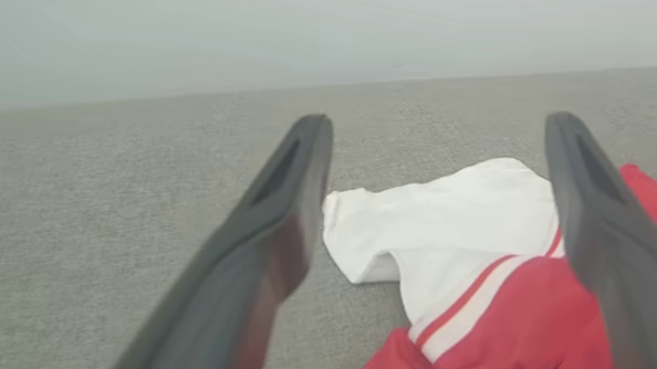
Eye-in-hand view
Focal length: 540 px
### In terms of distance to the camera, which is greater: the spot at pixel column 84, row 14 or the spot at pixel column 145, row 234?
the spot at pixel column 84, row 14

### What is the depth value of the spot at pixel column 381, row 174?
346mm

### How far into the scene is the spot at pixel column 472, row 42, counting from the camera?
630mm

